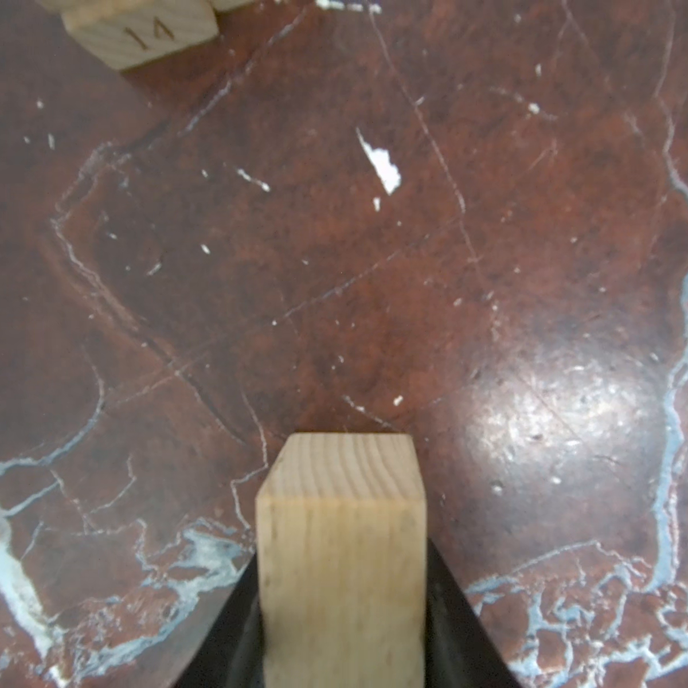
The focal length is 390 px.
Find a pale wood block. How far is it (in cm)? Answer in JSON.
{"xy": [341, 505], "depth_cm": 6.6}
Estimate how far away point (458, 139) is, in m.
0.083
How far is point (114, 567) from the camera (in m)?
0.103
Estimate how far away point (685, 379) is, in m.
0.087
